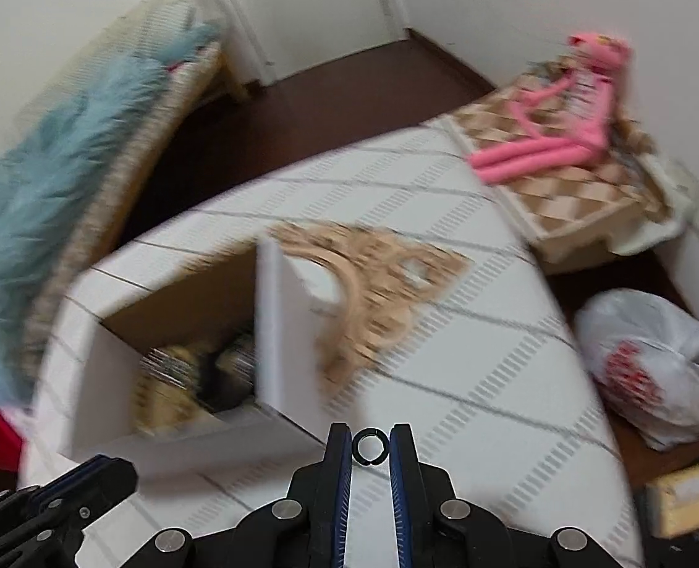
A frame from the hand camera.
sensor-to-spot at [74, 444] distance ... 20 centimetres
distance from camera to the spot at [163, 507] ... 21 centimetres
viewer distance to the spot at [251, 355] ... 27 centimetres
